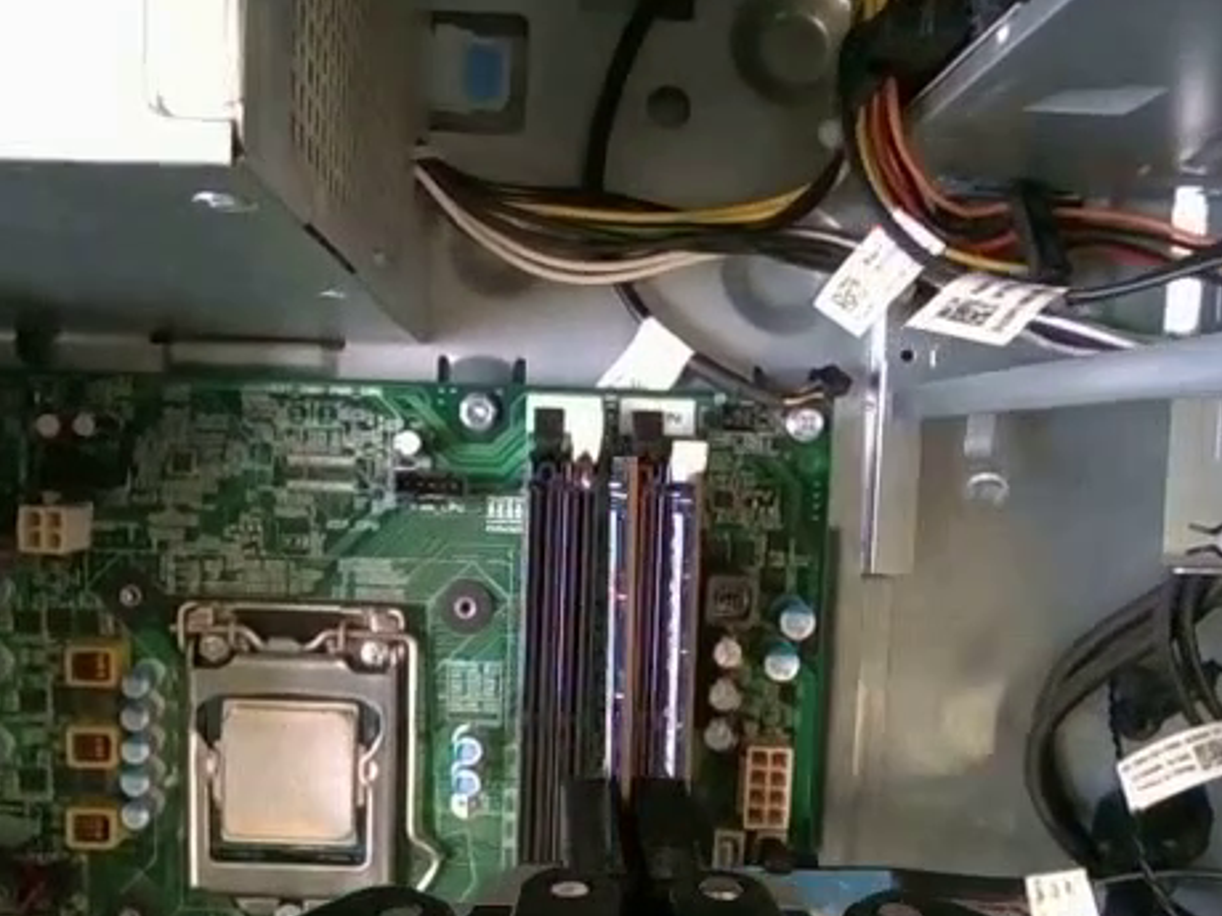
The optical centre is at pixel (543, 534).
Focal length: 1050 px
### What are the coordinates, in inches, of the square silver processor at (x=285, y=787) in a camera-centered frame with axes x right, y forward, z up?
(-2.3, 9.2, -2.2)

